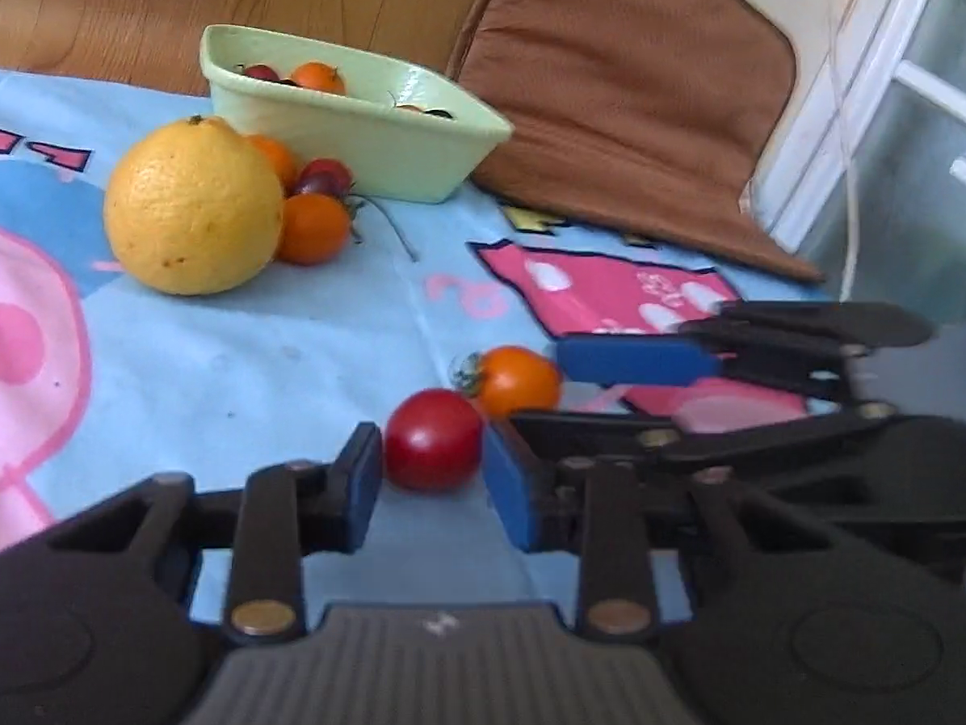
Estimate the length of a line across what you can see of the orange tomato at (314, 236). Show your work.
Real size ≈ 2.9 cm
Edges: (310, 265), (320, 193)
Size in pixels = √((320 − 310)² + (265 − 193)²) = 73 px
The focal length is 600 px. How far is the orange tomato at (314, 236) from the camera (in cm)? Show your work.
Distance = focal length × real size / size in pixels = 600 × 2.9 / 73 = 23.8 cm
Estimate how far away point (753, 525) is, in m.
0.080
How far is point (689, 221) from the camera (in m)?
0.452
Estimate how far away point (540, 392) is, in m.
0.183
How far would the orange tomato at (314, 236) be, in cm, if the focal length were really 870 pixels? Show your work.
Distance = focal length × real size / size in pixels = 870 × 2.9 / 73 = 34.6 cm
